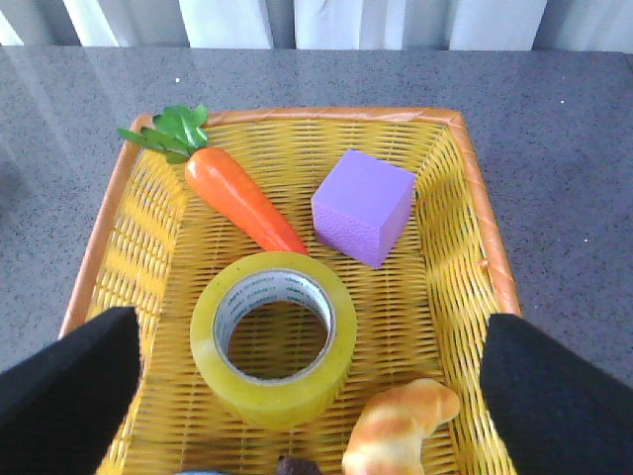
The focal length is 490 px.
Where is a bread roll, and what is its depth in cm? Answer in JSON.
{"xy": [400, 427], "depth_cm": 29.8}
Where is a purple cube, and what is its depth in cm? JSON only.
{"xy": [362, 206], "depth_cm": 36.2}
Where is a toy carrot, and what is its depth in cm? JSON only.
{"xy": [241, 204], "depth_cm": 38.9}
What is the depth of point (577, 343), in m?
0.370
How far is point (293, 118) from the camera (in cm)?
42.2
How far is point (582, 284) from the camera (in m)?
0.398
